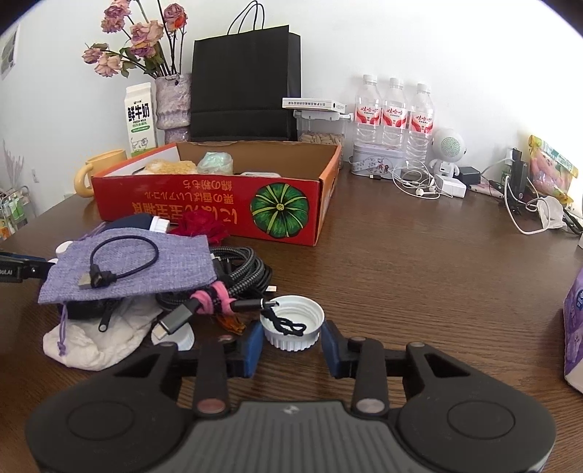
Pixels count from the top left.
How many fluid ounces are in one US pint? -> 16 fluid ounces
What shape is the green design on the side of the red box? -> It is round, like a wheel divided into segments.
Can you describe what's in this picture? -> A dark wooden table holds a red open box, a pile of cloth and cables, a vase of flowers, a black paper bag, water bottles and other small items against a white wall, with black gripper parts in the foreground.
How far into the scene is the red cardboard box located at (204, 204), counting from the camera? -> 27.8 cm
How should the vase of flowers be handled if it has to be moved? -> Grip the vase firmly around its body and keep it upright so the flowers don't spill out.
